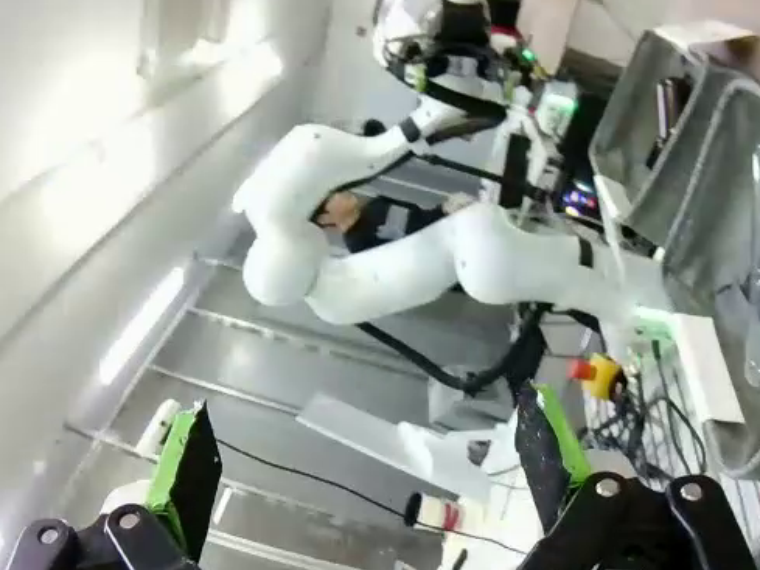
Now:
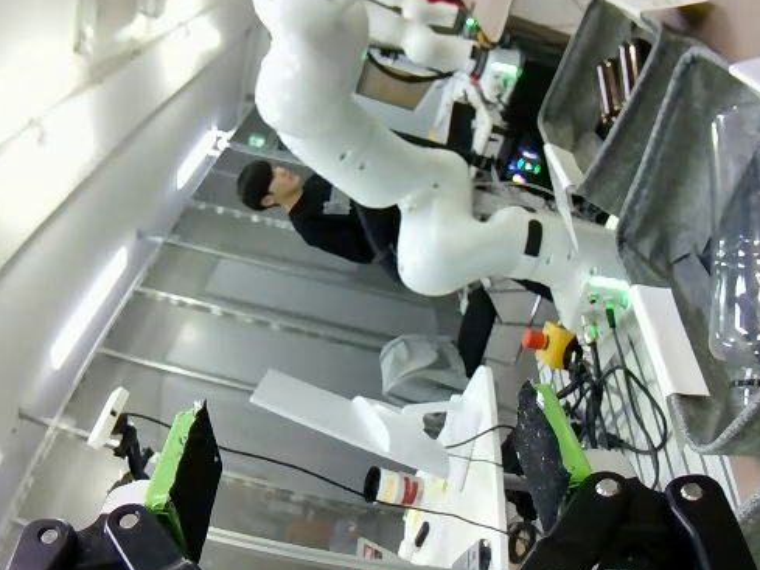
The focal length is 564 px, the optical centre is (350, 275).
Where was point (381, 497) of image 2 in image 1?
[422, 520]
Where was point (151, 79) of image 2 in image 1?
[212, 105]
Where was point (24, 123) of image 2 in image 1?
[84, 143]
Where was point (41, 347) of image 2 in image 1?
[90, 361]
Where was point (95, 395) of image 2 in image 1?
[142, 411]
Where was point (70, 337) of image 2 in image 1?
[121, 353]
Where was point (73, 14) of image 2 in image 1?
[136, 37]
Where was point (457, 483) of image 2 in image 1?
[498, 511]
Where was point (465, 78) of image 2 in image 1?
[521, 110]
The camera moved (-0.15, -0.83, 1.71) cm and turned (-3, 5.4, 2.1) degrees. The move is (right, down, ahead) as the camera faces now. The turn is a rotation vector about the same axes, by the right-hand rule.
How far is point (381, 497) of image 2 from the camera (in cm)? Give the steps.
Match in image 1: (422, 520)
Lens distortion: too large to triangulate
Depth ≈ 121.7 cm
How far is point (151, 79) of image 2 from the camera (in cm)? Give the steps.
Match in image 1: (212, 105)
Lens distortion: too large to triangulate
Depth ≈ 321.0 cm
